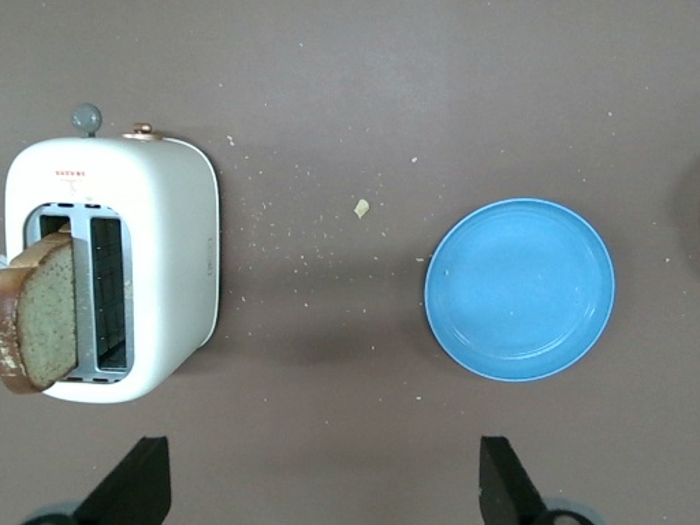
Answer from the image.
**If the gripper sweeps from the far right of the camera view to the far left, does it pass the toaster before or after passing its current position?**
after

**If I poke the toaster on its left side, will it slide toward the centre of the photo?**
yes

